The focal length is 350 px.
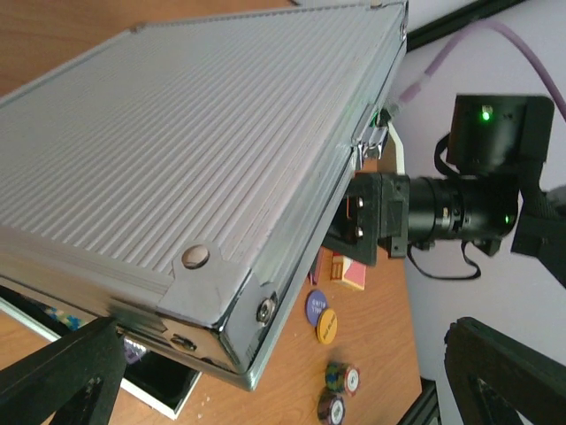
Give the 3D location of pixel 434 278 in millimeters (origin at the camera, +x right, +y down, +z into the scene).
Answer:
(311, 131, 694)

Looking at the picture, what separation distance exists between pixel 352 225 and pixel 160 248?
0.581 ft

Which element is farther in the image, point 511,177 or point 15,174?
point 511,177

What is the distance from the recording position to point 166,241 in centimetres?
9.2

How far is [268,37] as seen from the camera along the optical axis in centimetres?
18.9

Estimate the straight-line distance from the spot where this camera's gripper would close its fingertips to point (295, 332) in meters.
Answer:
0.356

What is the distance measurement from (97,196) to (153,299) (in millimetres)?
50

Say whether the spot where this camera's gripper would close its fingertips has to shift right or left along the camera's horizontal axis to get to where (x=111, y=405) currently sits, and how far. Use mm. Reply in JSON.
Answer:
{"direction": "left", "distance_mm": 45}

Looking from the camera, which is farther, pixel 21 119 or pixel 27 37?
pixel 27 37

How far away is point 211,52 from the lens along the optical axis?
0.613 ft

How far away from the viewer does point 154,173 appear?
0.115 m

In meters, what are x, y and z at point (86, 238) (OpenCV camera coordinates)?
(-0.055, 0.007, 0.098)

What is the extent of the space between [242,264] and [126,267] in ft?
0.101

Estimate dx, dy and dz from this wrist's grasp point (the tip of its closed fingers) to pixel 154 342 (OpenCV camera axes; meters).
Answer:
(-0.036, 0.001, 0.000)

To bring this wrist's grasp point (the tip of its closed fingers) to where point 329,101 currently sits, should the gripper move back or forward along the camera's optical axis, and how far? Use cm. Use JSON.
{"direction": "forward", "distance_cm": 3.6}

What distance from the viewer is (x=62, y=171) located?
12.5 centimetres

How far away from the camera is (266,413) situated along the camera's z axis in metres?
0.376

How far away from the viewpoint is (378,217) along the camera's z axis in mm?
242

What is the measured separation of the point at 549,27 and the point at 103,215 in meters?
0.773

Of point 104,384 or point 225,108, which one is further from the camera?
point 225,108

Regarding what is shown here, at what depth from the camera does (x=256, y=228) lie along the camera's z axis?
0.090 m

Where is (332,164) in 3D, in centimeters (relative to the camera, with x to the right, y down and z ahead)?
(1.8, -1.7, 12.2)

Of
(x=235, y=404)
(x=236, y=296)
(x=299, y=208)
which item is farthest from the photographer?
(x=235, y=404)

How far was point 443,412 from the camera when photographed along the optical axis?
730mm

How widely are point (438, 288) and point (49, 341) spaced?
2.275 feet

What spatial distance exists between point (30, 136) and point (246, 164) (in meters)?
0.108

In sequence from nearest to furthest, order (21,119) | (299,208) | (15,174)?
(299,208) < (15,174) < (21,119)
